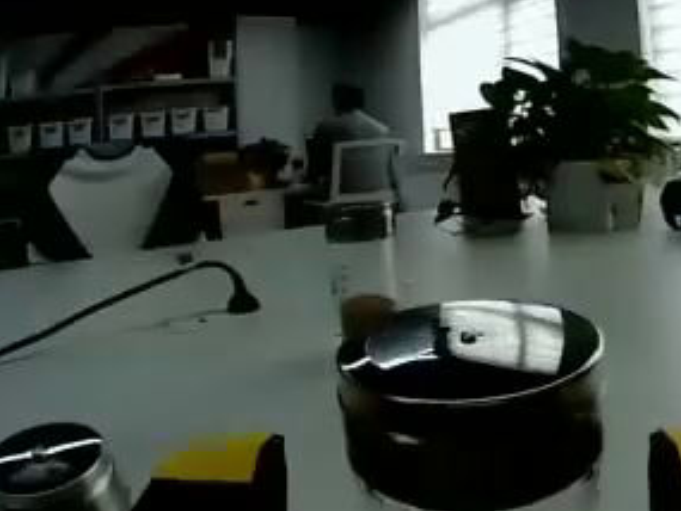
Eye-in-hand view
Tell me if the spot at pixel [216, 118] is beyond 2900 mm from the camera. Yes.
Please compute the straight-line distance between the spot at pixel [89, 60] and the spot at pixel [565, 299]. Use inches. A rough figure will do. 209 in.
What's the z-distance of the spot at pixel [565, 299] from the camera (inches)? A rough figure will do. 19 in.
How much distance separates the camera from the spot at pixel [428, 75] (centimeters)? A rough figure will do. 420 cm.
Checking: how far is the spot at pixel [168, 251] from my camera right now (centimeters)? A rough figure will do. 104 cm.
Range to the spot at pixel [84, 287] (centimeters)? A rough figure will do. 74 cm.
